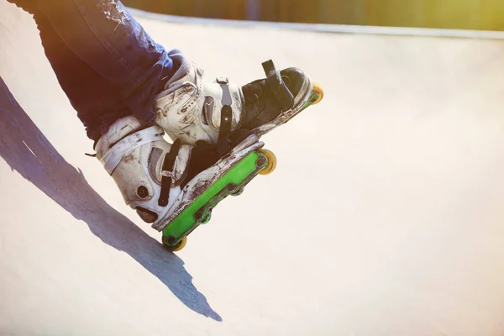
0.03 feet: is the skate strap located at <168, 173> wider than that?
a: No
b: Yes
b
Report the depth value at the skate strap located at <168, 173>.
a: 2.2 feet
b: 4.4 feet
c: 1.1 feet
b
In the real world, how long is the green skate frame located at <213, 198>?
a: 0.5 feet
b: 0.3 feet
c: 0.2 feet
d: 0.9 feet
d
Find the distance between the green skate frame located at <213, 198> and the camera.
a: 3.2 feet
b: 2.2 feet
c: 6.3 feet
d: 4.5 feet
d
